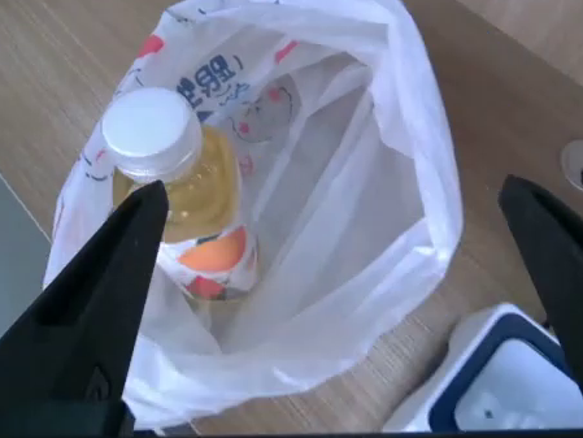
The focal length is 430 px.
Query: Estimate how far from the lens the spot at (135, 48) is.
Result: 40.9 centimetres.
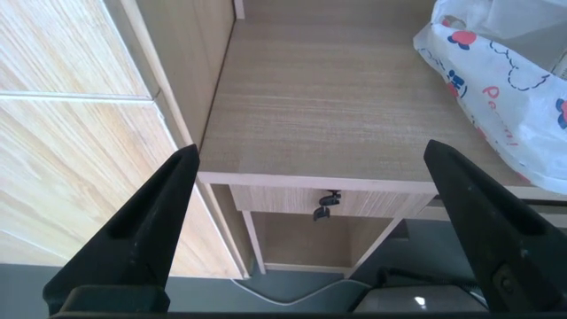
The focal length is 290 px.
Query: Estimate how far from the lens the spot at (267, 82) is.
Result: 42.7 centimetres.
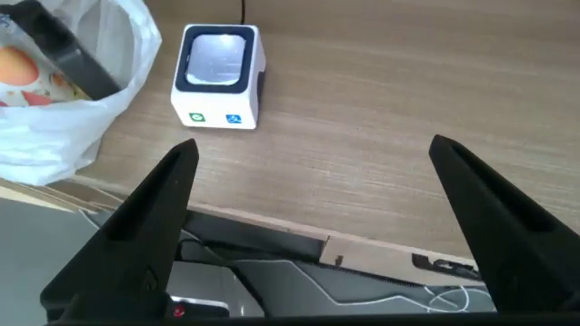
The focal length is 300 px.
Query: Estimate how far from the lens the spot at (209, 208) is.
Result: 34.9 centimetres.
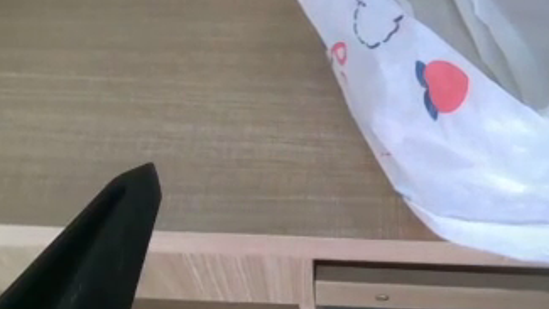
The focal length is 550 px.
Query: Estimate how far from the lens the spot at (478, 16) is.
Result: 43.9 centimetres.
